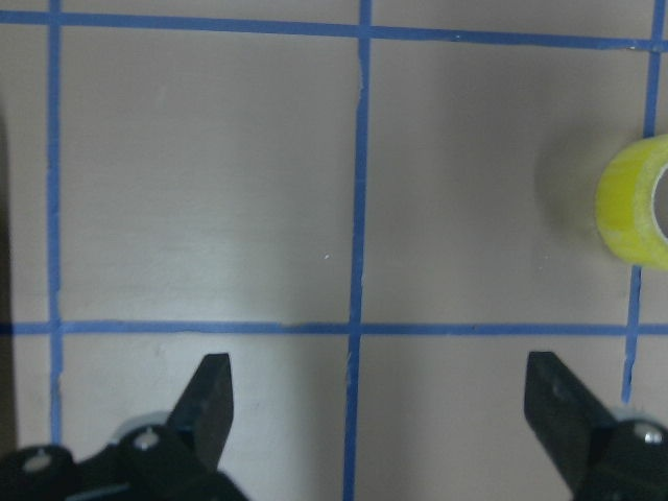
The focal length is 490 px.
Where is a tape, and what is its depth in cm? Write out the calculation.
Pixel: (631, 208)
Endpoints: (631, 144), (631, 262)
Span in the image = 262 - 144 = 118 px
True span ≈ 9.4 cm
Distance = focal length · true span / span in the image = 490 · 9.4 / 118 = 39.0 cm
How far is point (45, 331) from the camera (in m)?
0.388
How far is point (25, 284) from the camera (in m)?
0.384
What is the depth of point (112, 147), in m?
0.381
